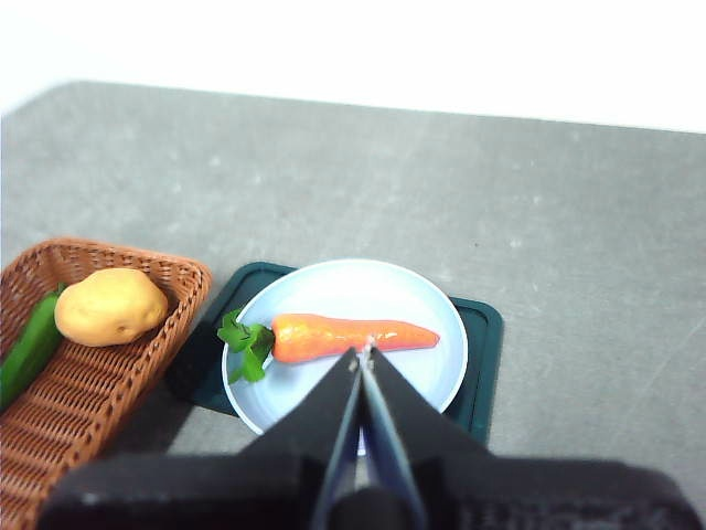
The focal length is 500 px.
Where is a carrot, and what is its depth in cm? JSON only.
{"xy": [353, 335], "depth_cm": 40.3}
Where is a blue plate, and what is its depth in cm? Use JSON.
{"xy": [419, 304], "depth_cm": 44.2}
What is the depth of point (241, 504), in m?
0.053
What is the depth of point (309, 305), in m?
0.457
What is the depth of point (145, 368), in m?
0.355
